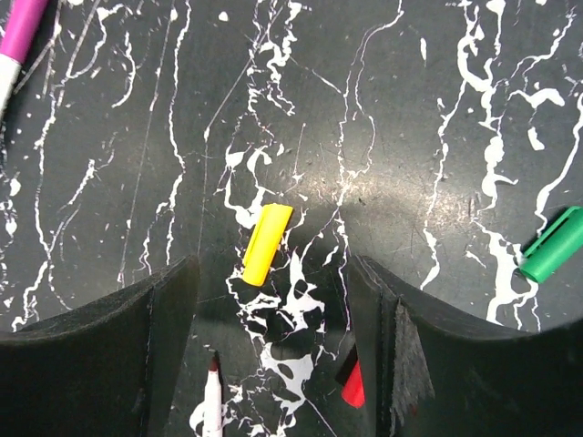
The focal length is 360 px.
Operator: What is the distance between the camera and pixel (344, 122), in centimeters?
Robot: 18
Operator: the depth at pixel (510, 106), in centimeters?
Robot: 17
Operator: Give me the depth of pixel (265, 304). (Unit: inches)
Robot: 7
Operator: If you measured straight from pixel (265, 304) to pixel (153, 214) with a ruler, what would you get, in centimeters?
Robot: 8
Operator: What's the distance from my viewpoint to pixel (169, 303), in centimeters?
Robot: 11
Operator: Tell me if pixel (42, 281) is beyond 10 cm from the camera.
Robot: yes
